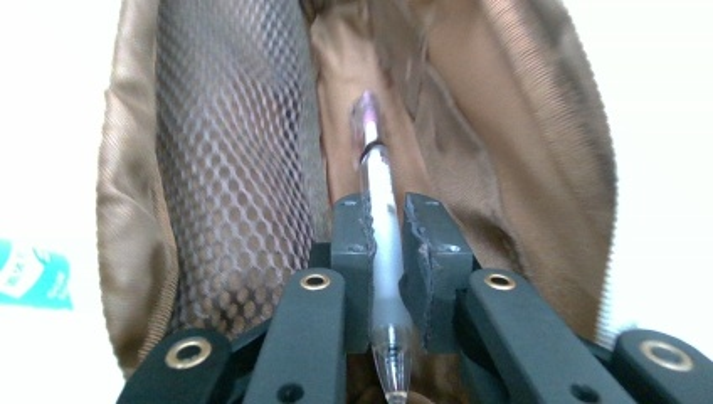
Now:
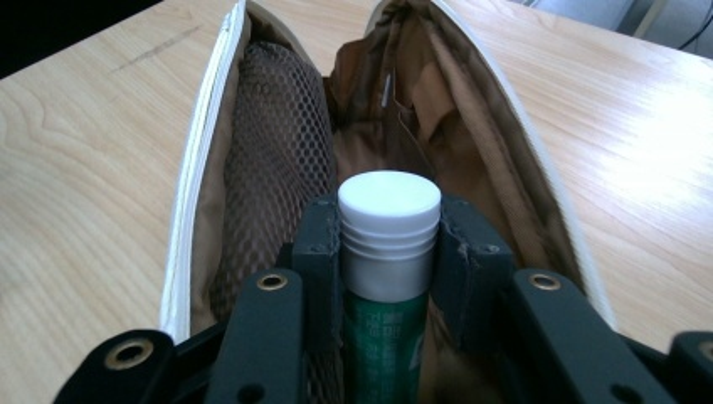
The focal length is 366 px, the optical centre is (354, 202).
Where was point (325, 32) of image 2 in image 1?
out of view
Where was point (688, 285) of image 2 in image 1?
out of view
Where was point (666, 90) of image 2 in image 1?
out of view
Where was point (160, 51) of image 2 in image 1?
out of view
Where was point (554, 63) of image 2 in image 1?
out of view
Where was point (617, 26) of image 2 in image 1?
out of view
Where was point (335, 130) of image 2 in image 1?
[307, 19]
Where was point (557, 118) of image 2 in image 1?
out of view
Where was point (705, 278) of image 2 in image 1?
out of view
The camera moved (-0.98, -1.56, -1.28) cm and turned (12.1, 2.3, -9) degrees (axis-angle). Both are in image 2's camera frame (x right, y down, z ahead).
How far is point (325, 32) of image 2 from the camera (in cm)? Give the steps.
In image 1: out of view, so can't triangulate
Depth by eye ~ 32.0 cm
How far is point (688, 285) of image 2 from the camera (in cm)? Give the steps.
In image 1: out of view, so can't triangulate
Depth by eye ~ 17.5 cm
